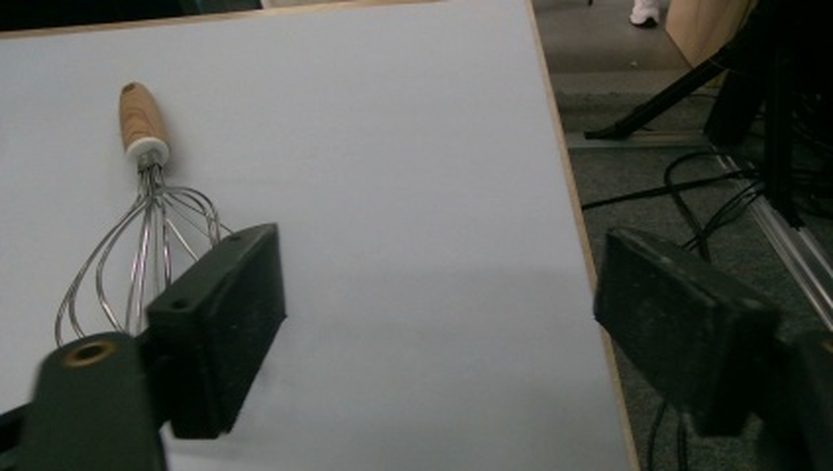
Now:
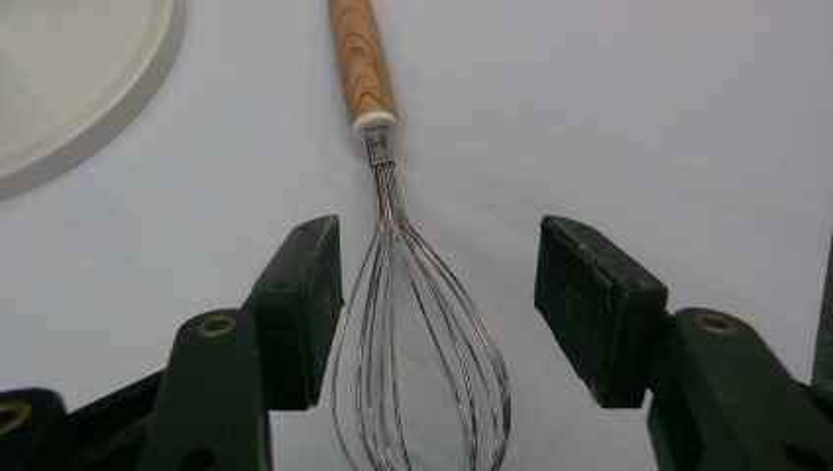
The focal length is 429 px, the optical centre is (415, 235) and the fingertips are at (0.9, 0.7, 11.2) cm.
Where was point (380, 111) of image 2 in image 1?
[146, 137]
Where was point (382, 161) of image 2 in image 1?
[148, 166]
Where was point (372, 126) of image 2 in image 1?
[143, 152]
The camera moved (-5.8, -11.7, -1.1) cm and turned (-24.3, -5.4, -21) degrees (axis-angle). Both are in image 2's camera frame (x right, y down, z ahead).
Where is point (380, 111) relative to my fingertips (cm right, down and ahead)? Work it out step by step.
In image 1: (146, 137)
Lens distortion: small
Without the rotation = (146, 137) rotated by (24.3, 5.4, 21) degrees = (235, -187)
Parallax in y = -187 - 111 = -298 px
Pixels from centre = -187 - 235 = -422 px
Depth = (focal length · move down - pixels from centre · move ahead) / parallax = (429 · (-11.7) - (-422) · (-1.1)) / (-298) = (-5019.3 - 464.2) / (-298) = -5483.5 / (-298) = 18.4 cm
Right of the camera = (x - centre x) · depth / focal length = (380 - 415) · 18.4 / 429 = -1.5 cm
Down from the camera = (y - centre y) · depth / focal length = (111 - 235) · 18.4 / 429 = -5.3 cm
Offset = (right, down, depth) - fingertips = (-1.5, -5.3, 18.4) - (0.9, 0.7, 11.2) = (-2.4, -6.0, 7.2) cm
If I closed now, would that point be between the fingertips? no
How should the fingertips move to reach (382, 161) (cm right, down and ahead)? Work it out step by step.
In image 1: (148, 166)
Lens distortion: small
Without the rotation = (148, 166) rotated by (24.3, 5.4, 21) degrees = (232, -143)
Parallax in y = -143 - 161 = -304 px
Pixels from centre = -143 - 235 = -378 px
Depth = (focal length · move down - pixels from centre · move ahead) / parallax = (429 · (-11.7) - (-378) · (-1.1)) / (-304) = (-5019.3 - 415.8) / (-304) = -5435.1 / (-304) = 17.9 cm
Right of the camera = (x - centre x) · depth / focal length = (382 - 415) · 17.9 / 429 = -1.4 cm
Down from the camera = (y - centre y) · depth / focal length = (161 - 235) · 17.9 / 429 = -3.1 cm
Offset = (right, down, depth) - fingertips = (-1.4, -3.1, 17.9) - (0.9, 0.7, 11.2) = (-2.3, -3.8, 6.7) cm
If I closed now, would that point be between the fingertips? no
